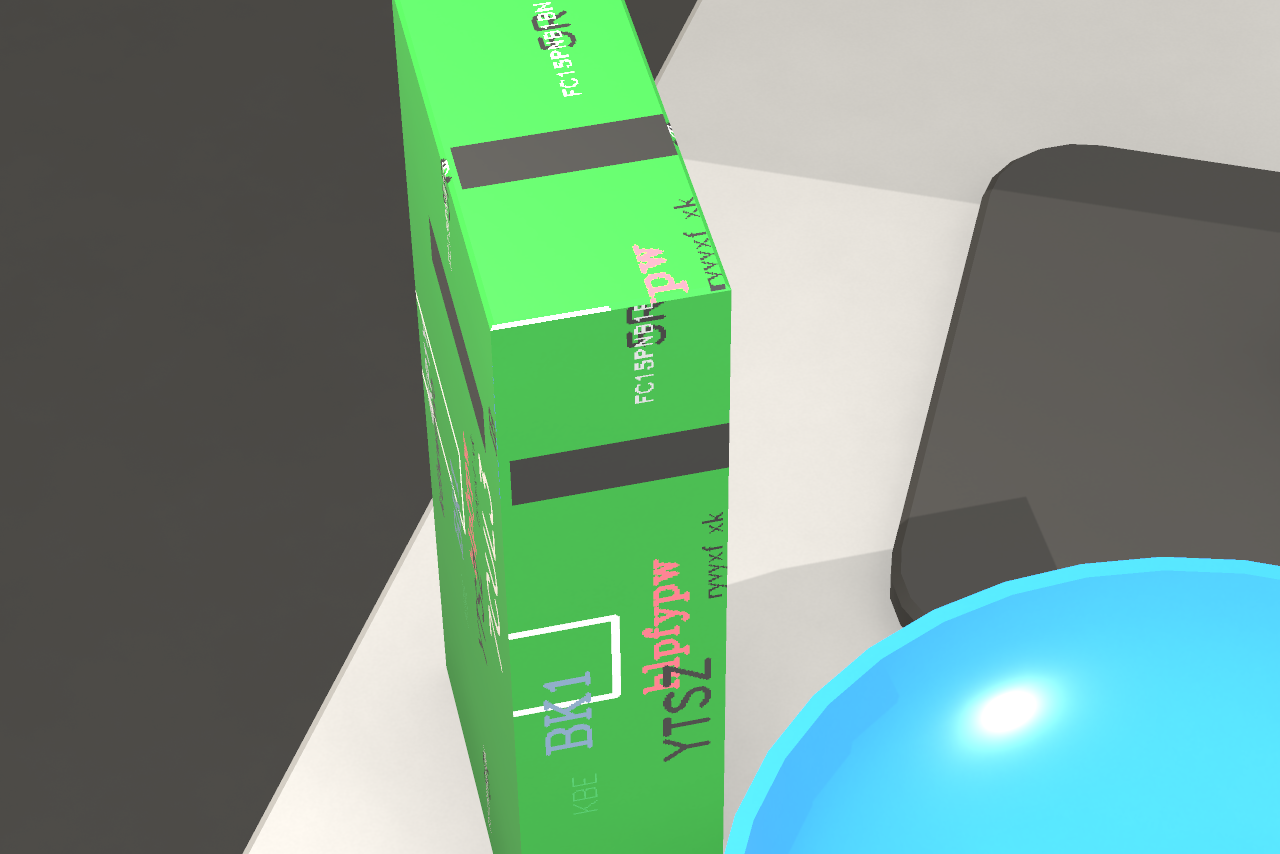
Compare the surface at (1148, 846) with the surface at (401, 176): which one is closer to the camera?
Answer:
surface at (1148, 846)
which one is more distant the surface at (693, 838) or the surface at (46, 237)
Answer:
surface at (46, 237)
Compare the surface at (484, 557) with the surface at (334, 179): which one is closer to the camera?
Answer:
surface at (484, 557)
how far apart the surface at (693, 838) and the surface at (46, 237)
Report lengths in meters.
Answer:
1.379
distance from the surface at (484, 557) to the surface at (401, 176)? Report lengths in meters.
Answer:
1.403
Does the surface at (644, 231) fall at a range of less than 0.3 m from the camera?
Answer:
No.
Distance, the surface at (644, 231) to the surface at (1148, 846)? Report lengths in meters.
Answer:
0.129
